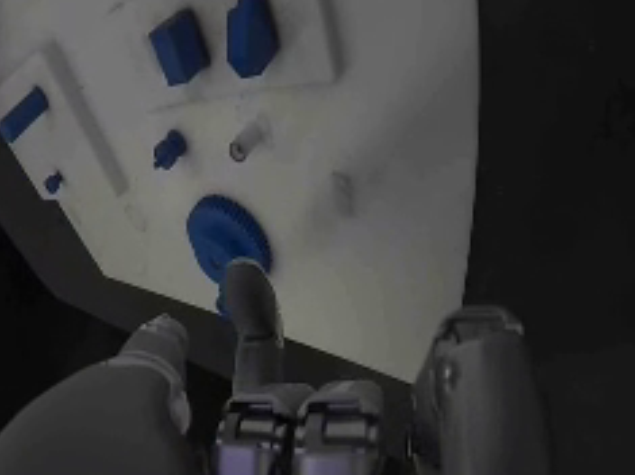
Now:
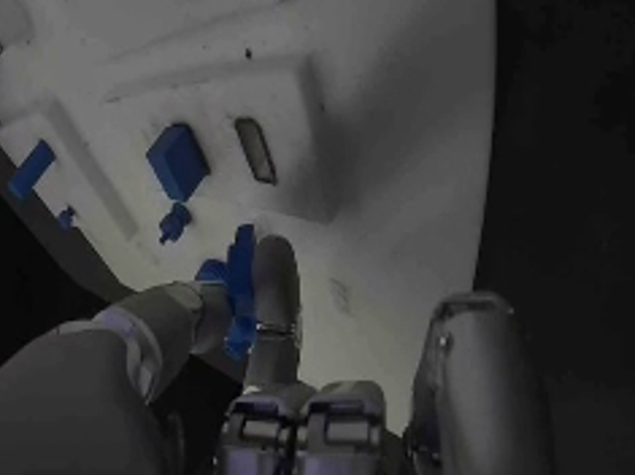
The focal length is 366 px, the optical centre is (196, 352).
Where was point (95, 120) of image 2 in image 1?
[93, 52]
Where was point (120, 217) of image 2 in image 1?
[110, 171]
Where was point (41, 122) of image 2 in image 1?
[37, 64]
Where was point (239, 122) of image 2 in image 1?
out of view
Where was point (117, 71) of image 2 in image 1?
out of view
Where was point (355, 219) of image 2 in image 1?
[357, 81]
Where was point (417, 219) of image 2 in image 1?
[418, 60]
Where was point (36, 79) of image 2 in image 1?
[36, 22]
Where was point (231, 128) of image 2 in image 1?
out of view
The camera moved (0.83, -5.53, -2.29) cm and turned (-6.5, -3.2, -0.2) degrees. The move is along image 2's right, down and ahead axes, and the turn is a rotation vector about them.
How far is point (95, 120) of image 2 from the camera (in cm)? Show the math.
Same point in image 1: (93, 52)
Lens distortion: too large to triangulate
Depth: about 19.6 cm
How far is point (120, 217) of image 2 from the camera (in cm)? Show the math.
Same point in image 1: (110, 171)
Lens distortion: too large to triangulate
Depth: about 26.5 cm
